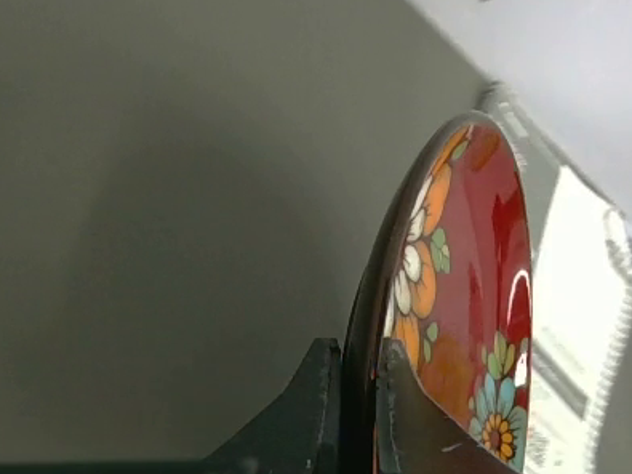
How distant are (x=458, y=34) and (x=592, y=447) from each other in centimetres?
28.5

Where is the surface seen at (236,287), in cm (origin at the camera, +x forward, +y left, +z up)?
(24.7, 3.1, -2.0)

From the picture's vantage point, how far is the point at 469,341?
0.666 ft

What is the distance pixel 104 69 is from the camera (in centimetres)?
23.2

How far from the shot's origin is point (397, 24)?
1.220 ft

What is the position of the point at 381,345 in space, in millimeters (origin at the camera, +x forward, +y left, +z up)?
(119, -13, -21)

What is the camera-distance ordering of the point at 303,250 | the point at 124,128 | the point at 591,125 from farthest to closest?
the point at 591,125 > the point at 303,250 > the point at 124,128

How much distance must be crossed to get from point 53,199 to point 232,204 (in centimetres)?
7.1

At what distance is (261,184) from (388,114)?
0.11 m

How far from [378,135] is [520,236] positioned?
0.13m

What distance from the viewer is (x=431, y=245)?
183 mm

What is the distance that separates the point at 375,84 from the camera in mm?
342

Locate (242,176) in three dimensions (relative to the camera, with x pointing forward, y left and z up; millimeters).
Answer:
(263, 30, 24)

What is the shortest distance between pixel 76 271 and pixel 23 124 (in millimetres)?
50

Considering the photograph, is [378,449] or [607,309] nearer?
[378,449]

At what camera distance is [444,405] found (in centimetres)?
18.8

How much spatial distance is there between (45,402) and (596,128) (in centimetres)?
43.1

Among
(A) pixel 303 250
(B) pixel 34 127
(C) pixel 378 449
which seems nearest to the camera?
(C) pixel 378 449

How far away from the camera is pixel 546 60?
1.375 feet

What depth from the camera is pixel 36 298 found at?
196 mm

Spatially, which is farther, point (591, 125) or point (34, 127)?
point (591, 125)

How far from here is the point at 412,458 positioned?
0.257 ft

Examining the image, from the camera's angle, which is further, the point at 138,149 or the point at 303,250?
the point at 303,250
